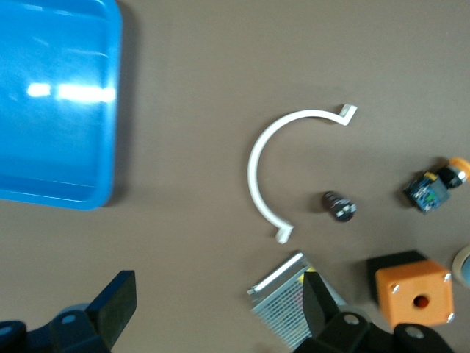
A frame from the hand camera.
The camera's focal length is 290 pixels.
the blue tray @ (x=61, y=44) camera range (m):
0.35
shift to point the fingers at the blue tray (m; positive means right and down):
[-0.21, -0.21]
